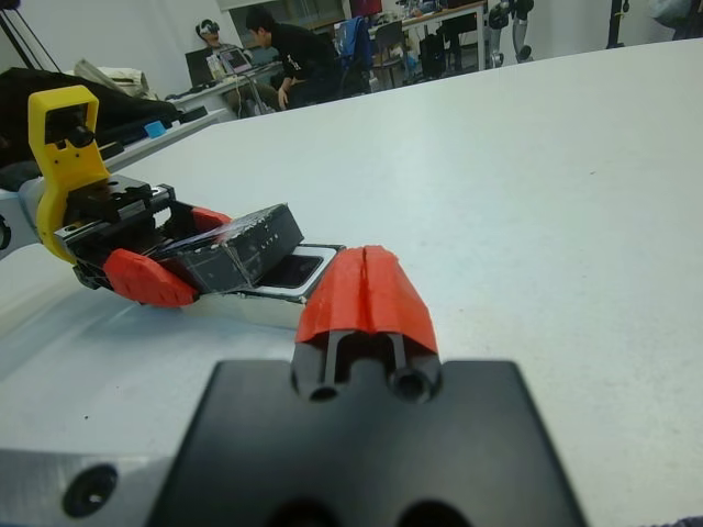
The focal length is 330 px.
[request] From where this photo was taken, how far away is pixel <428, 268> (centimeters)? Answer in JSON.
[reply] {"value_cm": 19.0}
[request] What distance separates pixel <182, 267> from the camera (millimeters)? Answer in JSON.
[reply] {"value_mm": 187}
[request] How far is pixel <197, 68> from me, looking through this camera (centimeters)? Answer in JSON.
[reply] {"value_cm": 253.9}
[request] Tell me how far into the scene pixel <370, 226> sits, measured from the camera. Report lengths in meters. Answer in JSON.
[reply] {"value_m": 0.249}
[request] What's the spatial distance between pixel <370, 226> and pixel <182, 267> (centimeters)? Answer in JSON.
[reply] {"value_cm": 13.0}
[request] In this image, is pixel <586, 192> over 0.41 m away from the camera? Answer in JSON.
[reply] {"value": false}
